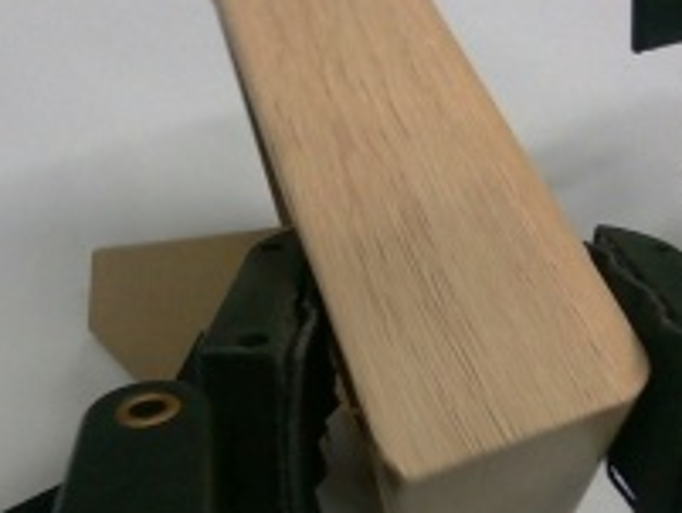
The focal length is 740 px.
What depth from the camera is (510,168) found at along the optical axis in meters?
0.089

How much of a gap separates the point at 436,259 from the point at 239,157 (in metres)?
0.174

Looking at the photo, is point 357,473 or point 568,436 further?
point 357,473

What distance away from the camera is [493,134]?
92 millimetres

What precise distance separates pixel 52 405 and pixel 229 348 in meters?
0.123

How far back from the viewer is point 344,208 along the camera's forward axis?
0.284 ft

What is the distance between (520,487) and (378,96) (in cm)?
5.2

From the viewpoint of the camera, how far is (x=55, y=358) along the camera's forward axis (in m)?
0.188

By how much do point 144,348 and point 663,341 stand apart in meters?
0.142

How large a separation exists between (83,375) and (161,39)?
0.473 feet

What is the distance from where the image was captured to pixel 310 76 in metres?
0.099

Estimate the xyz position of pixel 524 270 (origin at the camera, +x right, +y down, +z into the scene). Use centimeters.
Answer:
(2.1, 0.2, 8.1)

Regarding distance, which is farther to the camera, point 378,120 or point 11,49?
point 11,49

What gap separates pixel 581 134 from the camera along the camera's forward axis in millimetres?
303

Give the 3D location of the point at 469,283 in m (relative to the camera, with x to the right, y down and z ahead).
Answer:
(0.014, 0.003, 0.080)

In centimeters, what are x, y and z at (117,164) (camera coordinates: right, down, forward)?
(-6.9, -2.8, 23.4)

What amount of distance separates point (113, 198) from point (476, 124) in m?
0.157

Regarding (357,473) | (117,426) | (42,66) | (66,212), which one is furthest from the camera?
(42,66)

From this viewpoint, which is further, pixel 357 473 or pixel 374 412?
pixel 357 473

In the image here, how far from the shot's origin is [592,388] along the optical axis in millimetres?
73

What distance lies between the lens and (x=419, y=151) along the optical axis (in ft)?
0.299

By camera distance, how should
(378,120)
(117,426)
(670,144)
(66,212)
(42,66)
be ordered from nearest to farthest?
(117,426), (378,120), (66,212), (42,66), (670,144)

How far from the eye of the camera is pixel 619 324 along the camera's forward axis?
0.254ft
